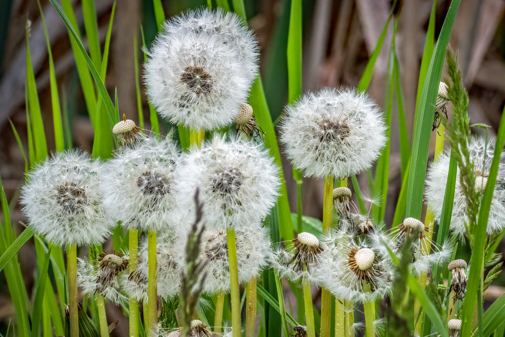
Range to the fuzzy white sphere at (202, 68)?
Depth: 10.7 inches.

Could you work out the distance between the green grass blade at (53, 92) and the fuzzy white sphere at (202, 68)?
It's about 5.2 inches.

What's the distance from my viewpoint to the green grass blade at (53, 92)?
14.4 inches.

